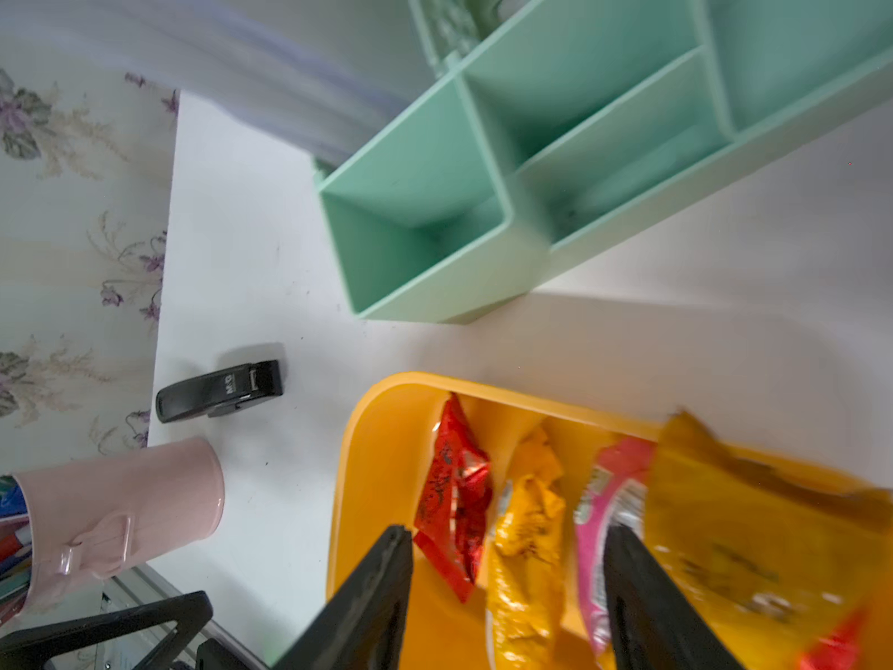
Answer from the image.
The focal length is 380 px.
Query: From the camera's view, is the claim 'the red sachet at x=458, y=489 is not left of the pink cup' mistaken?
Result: no
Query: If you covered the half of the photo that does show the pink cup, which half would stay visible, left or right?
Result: right
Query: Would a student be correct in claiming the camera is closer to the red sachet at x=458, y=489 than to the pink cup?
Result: yes
